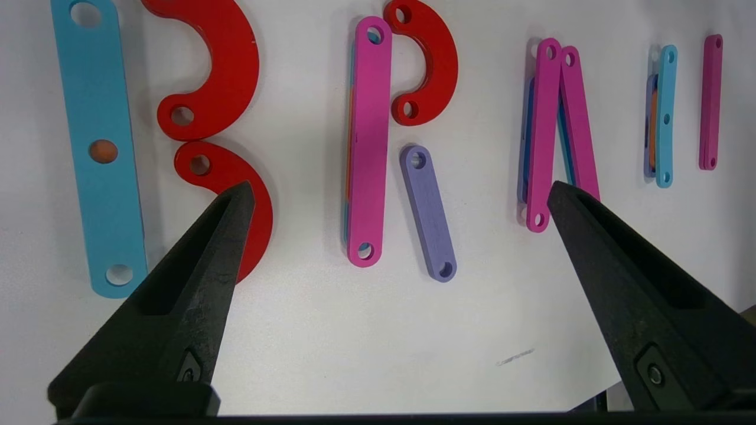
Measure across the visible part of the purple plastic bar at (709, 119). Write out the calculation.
Physical span ≈ 12.7 cm
Edges: (707, 169), (714, 34)
Span in the image = √((714 − 707)² + (169 − 34)²) = 135 px
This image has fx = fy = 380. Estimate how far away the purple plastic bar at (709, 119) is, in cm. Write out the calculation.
Distance = focal length × physical span / span in the image = 380 × 12.7 / 135 = 35.7 cm
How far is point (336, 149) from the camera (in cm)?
20.4
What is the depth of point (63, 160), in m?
0.153
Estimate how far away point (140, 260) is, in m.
0.159
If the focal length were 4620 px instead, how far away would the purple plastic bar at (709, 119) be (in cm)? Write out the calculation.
Distance = focal length × physical span / span in the image = 4620 × 12.7 / 135 = 434.6 cm
